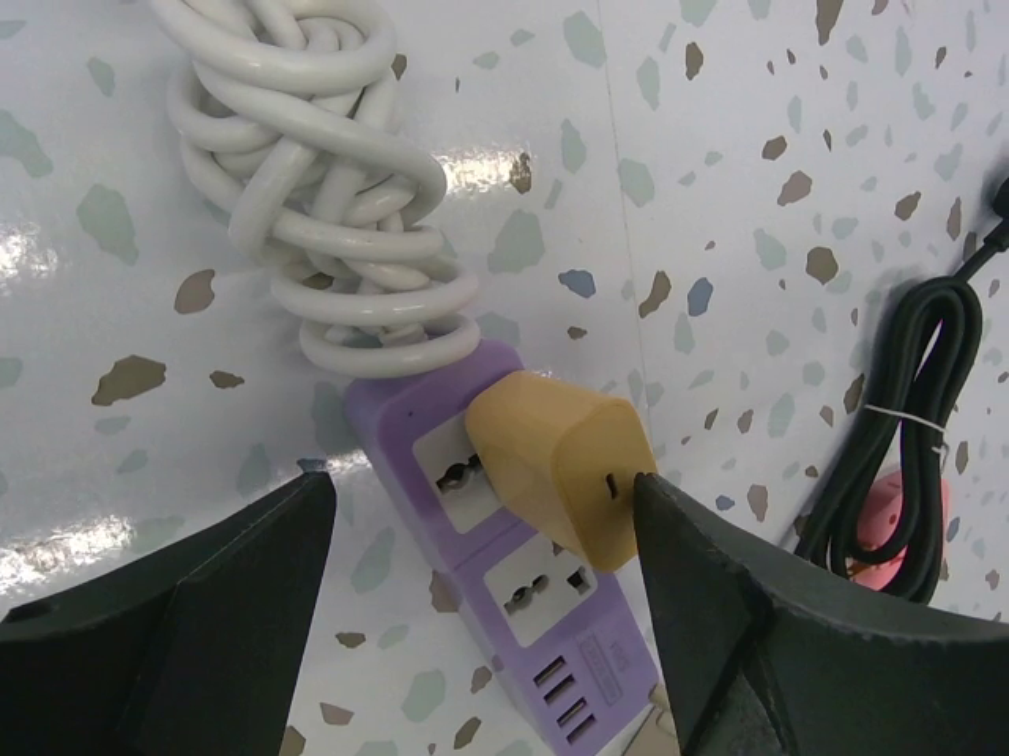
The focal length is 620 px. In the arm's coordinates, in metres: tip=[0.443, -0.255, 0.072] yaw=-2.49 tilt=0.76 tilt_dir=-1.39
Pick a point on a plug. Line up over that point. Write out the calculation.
Plug: pixel (562, 448)
Going straight down, the gripper lands at: (442, 451)
Offset right in the image ≈ 0.013 m
Offset up in the image ≈ 0.011 m
Image right, in the arm's axes = (cos(yaw), sin(yaw)) = (cos(-2.49), sin(-2.49)) = (-0.795, -0.606)
Image up, in the arm's axes = (-sin(yaw), cos(yaw)) = (0.606, -0.795)
Move = offset right · image right + offset up · image up = 0.013 · (-0.795, -0.606) + 0.011 · (0.606, -0.795) = (-0.004, -0.017) m
New position = tip + move = (0.443, -0.255) + (-0.004, -0.017) = (0.439, -0.272) m
Distance to move = √((-0.004)² + (-0.017)²) = 0.017 m
Lined up before moving (within 0.02 m)? 0.017 < 0.02, so yes
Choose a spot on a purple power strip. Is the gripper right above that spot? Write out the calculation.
Purple power strip: pixel (579, 676)
Going straight down, the gripper lands at: (442, 451)
Offset right in the image ≈ 0.049 m
Offset up in the image ≈ -0.089 m
Image right, in the arm's axes = (cos(yaw), sin(yaw)) = (cos(-2.49), sin(-2.49)) = (-0.795, -0.606)
Image up, in the arm's axes = (-sin(yaw), cos(yaw)) = (0.606, -0.795)
Move = offset right · image right + offset up · image up = 0.049 · (-0.795, -0.606) + (-0.089) · (0.606, -0.795) = (-0.093, 0.041) m
New position = tip + move = (0.443, -0.255) + (-0.093, 0.041) = (0.350, -0.214) m
Distance to move = √((-0.093)² + 0.041²) = 0.102 m
Lined up (within 0.02 m)? 0.102 ≥ 0.02, so no
